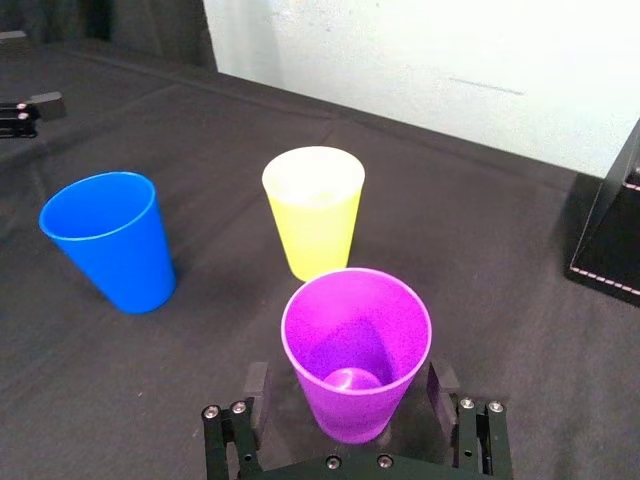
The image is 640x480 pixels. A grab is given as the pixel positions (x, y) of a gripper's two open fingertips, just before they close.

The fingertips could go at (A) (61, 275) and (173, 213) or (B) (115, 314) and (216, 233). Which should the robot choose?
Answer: A

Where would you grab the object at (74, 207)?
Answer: [[46, 270], [181, 212]]

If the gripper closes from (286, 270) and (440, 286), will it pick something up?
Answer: No

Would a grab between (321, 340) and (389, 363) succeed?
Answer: No

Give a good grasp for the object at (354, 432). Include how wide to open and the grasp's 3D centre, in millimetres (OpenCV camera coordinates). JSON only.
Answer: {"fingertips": [[265, 346], [445, 360]], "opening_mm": 84, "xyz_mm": [14, 50, 184]}

